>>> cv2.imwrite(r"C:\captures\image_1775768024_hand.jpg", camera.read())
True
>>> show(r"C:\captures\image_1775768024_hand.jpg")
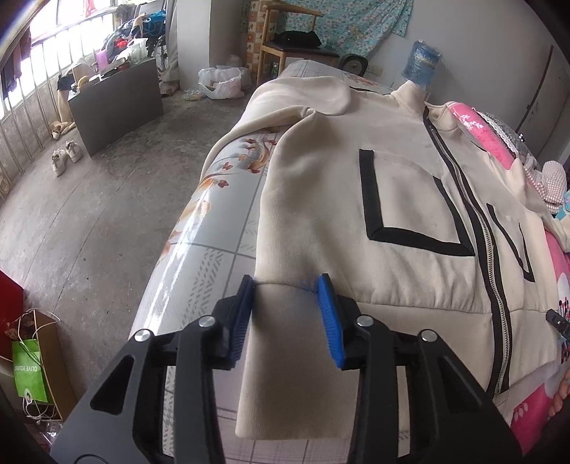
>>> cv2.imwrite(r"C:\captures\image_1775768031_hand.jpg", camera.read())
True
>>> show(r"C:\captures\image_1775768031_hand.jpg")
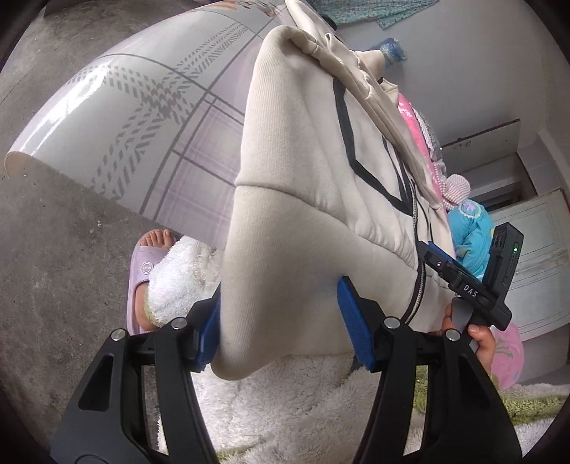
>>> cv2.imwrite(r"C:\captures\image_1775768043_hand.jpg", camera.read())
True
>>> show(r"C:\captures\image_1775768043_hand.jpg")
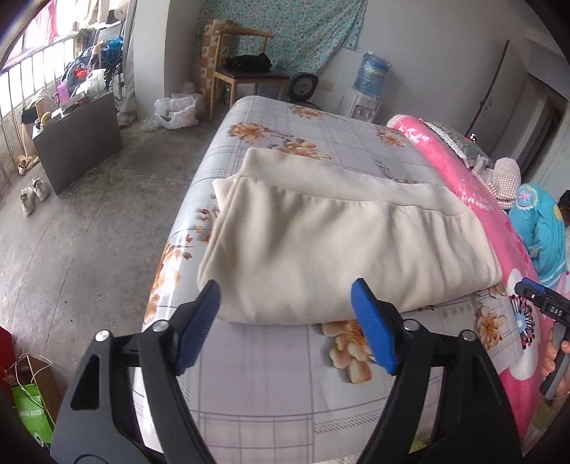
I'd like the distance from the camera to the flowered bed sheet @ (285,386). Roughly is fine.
roughly 16 centimetres
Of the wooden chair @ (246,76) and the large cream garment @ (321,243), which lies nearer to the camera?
the large cream garment
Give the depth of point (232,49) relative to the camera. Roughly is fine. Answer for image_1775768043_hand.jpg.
roughly 138 centimetres
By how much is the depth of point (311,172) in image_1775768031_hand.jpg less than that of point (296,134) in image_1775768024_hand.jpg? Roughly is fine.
11 centimetres
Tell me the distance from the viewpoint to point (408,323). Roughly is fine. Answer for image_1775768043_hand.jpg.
roughly 7 centimetres
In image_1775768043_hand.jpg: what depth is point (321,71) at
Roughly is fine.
roughly 160 centimetres
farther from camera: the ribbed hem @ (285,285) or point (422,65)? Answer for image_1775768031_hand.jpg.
point (422,65)
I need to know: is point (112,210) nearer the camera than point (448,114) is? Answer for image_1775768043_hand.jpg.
yes
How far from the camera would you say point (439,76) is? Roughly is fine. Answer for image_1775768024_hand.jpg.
roughly 128 centimetres
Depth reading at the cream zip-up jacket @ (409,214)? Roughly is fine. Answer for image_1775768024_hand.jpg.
roughly 18 centimetres
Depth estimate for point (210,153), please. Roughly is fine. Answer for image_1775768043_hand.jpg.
roughly 37 centimetres
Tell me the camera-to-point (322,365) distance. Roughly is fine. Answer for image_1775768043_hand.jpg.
roughly 18 centimetres
